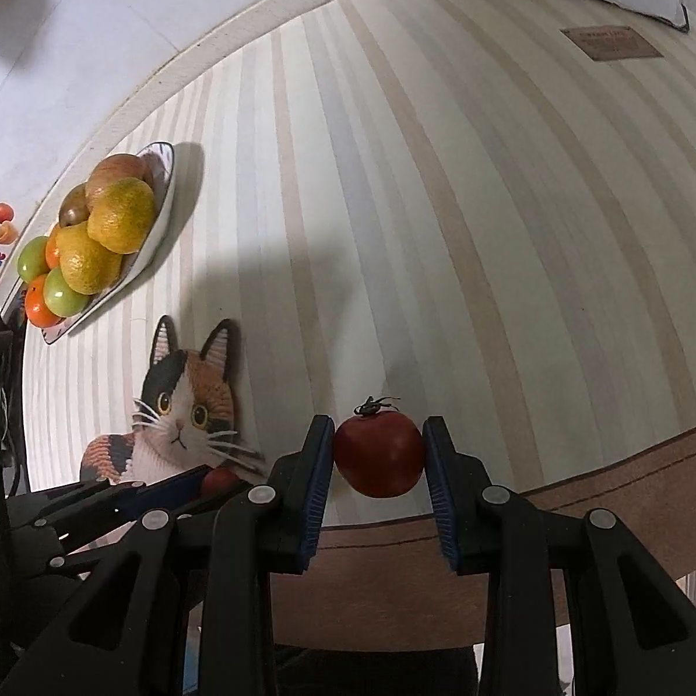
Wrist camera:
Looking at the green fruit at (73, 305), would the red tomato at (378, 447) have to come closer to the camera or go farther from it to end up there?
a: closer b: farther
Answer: b
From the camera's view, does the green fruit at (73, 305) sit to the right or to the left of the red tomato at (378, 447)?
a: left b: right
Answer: a
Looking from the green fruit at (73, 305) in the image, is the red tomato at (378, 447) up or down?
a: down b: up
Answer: a
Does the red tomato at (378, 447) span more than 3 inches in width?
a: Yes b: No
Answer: b
